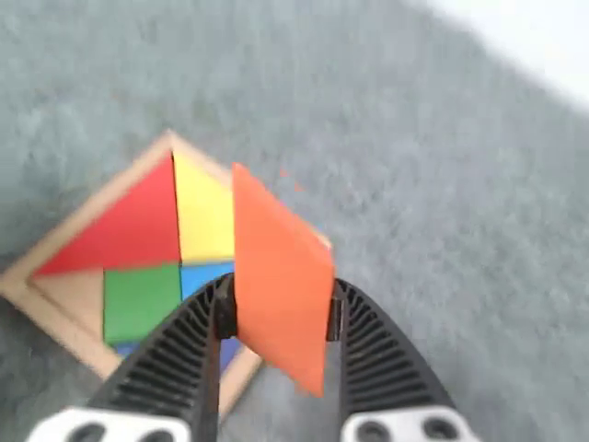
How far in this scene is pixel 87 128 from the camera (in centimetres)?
25.6

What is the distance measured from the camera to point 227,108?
0.285 metres

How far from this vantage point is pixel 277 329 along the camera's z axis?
11.6 cm

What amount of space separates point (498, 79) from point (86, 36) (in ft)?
1.070

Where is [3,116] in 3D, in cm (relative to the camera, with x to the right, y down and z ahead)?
(-17.9, -6.3, 24.8)

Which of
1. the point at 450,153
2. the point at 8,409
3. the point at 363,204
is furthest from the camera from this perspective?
the point at 450,153

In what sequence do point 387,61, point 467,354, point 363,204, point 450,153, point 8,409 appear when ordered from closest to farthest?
point 8,409
point 467,354
point 363,204
point 450,153
point 387,61

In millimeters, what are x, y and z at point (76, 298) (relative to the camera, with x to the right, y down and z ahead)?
(-109, 37, 200)

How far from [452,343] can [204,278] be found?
14.0cm

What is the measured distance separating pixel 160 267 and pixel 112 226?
35 mm

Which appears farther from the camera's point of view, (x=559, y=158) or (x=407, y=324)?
(x=559, y=158)

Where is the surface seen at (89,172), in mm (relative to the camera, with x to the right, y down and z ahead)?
(-124, -28, 241)

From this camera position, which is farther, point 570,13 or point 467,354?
point 570,13

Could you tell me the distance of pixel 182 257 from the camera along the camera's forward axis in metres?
0.218

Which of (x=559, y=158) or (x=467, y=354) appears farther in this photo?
(x=559, y=158)

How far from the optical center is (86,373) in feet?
0.627

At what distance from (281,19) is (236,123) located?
0.390 ft

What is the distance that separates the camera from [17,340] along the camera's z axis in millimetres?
192

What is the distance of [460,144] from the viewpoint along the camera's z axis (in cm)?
31.1

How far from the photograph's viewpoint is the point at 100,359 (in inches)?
7.44

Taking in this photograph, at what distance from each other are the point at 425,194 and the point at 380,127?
0.202ft

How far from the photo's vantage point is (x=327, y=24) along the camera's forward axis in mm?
349

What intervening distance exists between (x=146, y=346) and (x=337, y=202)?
18.5 cm
